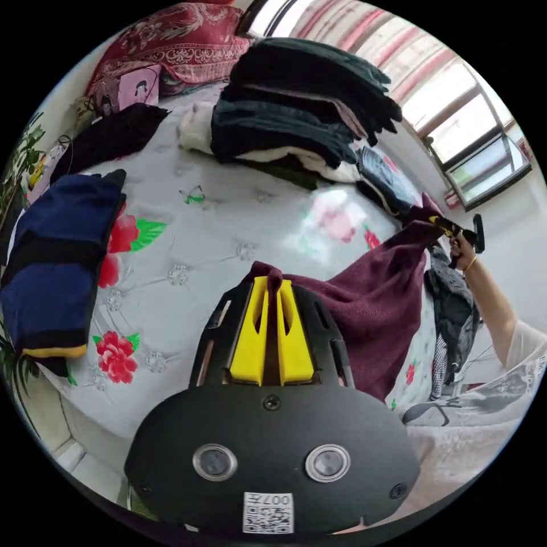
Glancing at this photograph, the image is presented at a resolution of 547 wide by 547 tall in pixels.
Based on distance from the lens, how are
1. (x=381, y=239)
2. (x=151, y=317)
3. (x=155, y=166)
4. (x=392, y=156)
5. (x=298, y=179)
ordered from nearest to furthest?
(x=151, y=317)
(x=155, y=166)
(x=298, y=179)
(x=381, y=239)
(x=392, y=156)

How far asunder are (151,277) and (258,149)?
34.3cm

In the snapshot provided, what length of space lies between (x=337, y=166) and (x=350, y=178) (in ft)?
0.38

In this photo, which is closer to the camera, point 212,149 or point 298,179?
point 212,149

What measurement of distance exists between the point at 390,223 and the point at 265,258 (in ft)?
1.96

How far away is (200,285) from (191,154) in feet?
1.08

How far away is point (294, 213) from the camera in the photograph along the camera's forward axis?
352mm

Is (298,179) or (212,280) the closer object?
(212,280)

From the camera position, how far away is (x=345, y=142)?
0.968 feet

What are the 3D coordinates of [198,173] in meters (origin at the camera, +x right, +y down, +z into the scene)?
(-0.170, -0.231, 0.288)

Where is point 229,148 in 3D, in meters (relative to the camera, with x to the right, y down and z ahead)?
(-0.097, -0.280, 0.273)

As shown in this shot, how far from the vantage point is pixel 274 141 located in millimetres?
285

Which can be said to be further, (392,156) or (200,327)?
(392,156)

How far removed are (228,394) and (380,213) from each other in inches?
28.43

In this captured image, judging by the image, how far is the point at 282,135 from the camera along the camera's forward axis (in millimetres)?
272

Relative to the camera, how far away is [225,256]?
0.881 feet

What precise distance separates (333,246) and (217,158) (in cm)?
35.3

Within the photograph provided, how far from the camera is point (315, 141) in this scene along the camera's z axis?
28.7 centimetres

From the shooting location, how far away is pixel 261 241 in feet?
0.99

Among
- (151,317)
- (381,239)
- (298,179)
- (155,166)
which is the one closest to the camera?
(151,317)

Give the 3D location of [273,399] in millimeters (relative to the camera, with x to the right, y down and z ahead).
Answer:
(0, 44, 49)

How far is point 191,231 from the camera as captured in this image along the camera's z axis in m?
0.26

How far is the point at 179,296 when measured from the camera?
22.4 centimetres
